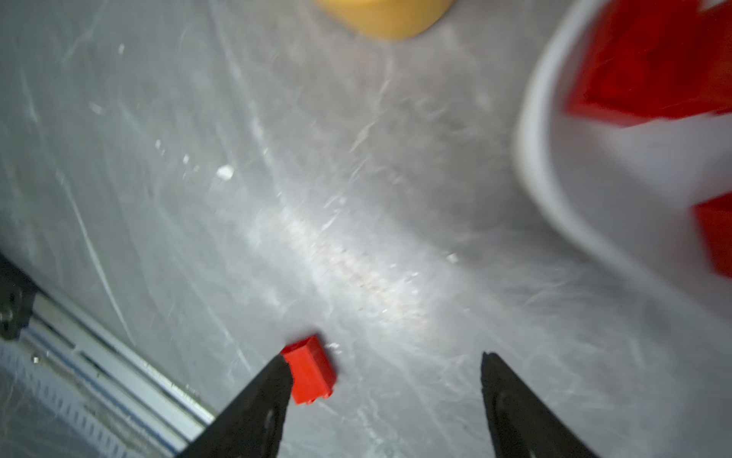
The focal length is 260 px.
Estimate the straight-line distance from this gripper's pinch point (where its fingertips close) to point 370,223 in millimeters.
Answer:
97

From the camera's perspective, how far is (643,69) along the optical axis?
0.117 m

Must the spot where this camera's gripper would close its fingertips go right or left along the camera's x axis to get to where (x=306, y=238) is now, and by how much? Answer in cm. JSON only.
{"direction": "left", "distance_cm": 5.3}

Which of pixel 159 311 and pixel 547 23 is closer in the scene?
pixel 547 23

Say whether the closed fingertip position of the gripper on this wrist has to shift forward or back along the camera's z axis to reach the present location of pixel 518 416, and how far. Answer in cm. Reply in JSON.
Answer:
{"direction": "back", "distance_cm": 2.7}

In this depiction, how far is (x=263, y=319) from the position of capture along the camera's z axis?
21.0cm

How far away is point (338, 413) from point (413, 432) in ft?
0.198

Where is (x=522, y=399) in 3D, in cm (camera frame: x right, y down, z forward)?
(4.0, 4.5, 7.1)

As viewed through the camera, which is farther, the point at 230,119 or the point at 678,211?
the point at 230,119

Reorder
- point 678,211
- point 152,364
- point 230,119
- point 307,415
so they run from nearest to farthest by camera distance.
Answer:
point 678,211 < point 230,119 < point 307,415 < point 152,364

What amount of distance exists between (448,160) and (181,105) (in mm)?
204

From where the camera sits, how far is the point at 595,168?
0.144 metres

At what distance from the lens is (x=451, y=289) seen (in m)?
0.173

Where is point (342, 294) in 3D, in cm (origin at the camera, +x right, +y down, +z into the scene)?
(-2.6, 5.0, 19.1)

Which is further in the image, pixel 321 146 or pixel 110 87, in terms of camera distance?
pixel 110 87

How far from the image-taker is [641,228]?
5.65 inches

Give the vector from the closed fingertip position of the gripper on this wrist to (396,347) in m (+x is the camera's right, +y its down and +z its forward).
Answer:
(0.014, 0.034, 0.093)

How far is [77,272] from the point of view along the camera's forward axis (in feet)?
0.826

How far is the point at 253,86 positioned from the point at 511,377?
8.35 inches

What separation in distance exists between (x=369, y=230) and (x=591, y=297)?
0.142m

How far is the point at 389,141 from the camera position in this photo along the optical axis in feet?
0.545

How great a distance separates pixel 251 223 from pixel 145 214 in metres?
0.105

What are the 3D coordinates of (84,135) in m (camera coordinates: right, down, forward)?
(-0.254, -0.070, 0.222)

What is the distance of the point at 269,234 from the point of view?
0.642ft

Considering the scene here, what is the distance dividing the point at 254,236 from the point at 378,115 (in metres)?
0.126

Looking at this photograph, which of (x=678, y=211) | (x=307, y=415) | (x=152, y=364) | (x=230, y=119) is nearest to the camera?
(x=678, y=211)

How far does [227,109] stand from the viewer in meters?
0.188
